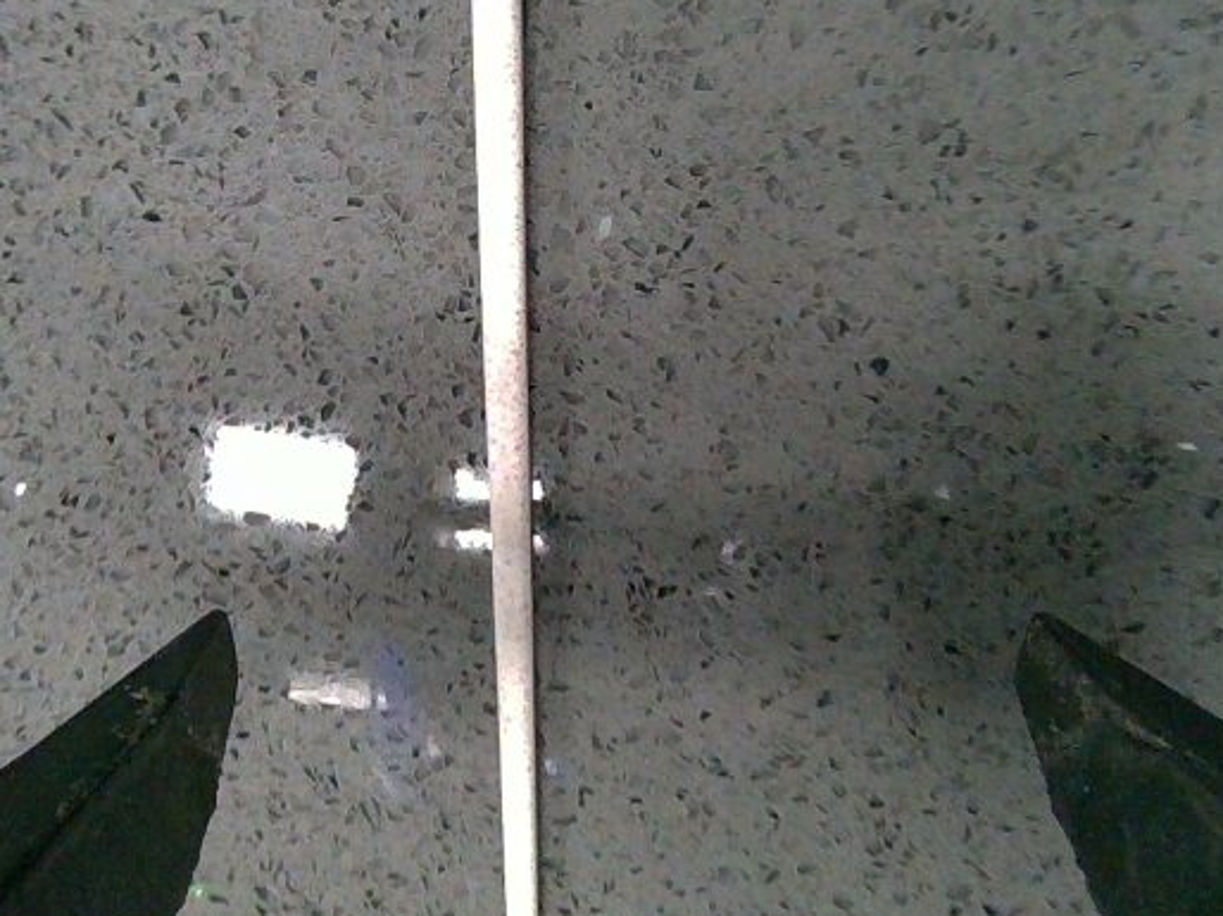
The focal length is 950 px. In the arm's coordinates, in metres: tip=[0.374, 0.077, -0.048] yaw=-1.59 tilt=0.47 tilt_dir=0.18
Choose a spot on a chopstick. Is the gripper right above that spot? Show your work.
Chopstick: pixel (503, 417)
Where the gripper would land: (610, 550)
Gap right in the image ≈ -0.017 m
Gap up in the image ≈ 0.021 m
Image right, in the arm's axes = (cos(yaw), sin(yaw)) = (cos(-1.59), sin(-1.59)) = (-0.019, -1.000)
Image up, in the arm's axes = (-sin(yaw), cos(yaw)) = (1.000, -0.019)
Move = gap right * image right + gap up * image up = -0.017 * (-0.019, -1.000) + 0.021 * (1.000, -0.019) = (0.021, 0.017) m
Target = tip + move = (0.374, 0.077) + (0.021, 0.017) = (0.395, 0.094) m
Distance to move = sqrt(0.021^2 + 0.017^2) = 0.027 m
Lined up (within 0.02 m)? 0.027 >= 0.02, so no
